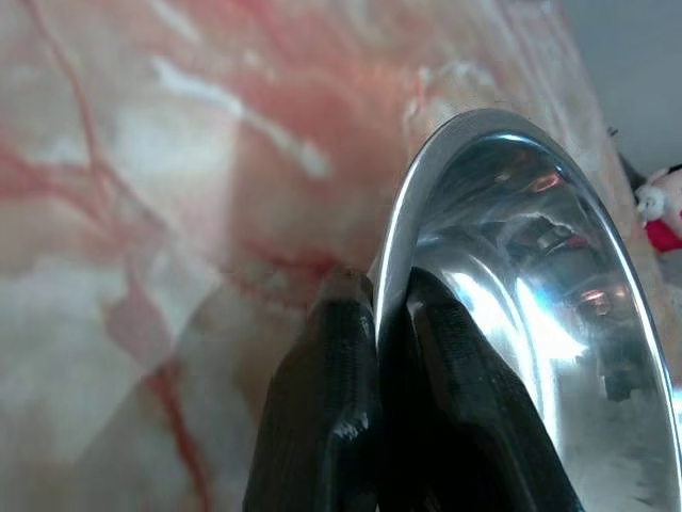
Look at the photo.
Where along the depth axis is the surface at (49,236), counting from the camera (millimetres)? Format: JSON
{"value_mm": 102}
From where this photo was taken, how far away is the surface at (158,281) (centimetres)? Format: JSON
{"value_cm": 11.4}
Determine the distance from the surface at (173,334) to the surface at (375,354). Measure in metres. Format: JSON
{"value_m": 0.067}
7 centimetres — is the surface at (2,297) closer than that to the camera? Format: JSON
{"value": false}
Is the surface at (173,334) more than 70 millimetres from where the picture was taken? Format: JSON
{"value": true}
